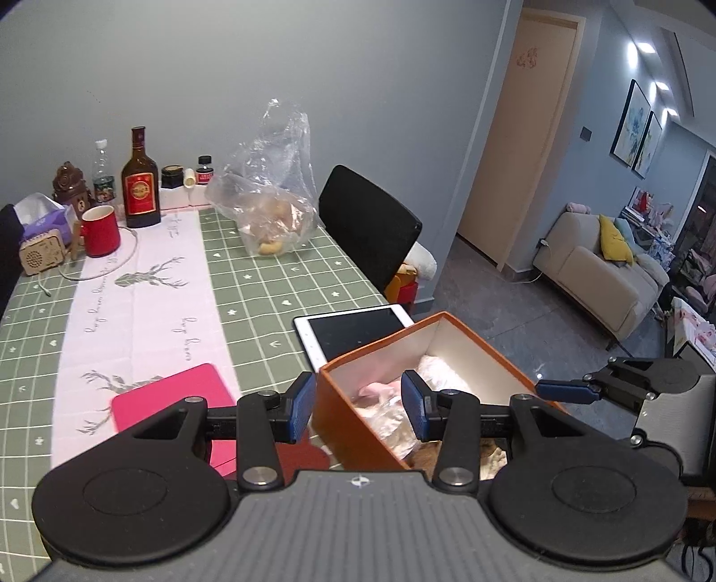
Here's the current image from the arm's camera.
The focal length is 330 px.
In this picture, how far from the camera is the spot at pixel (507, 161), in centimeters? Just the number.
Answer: 227.4
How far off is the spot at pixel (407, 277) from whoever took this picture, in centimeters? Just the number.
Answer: 108.2
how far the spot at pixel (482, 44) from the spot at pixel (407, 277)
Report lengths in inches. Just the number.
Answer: 40.2
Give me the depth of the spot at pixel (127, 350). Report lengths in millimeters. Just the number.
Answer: 420
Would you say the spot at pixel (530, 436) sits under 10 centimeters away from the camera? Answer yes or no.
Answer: Yes
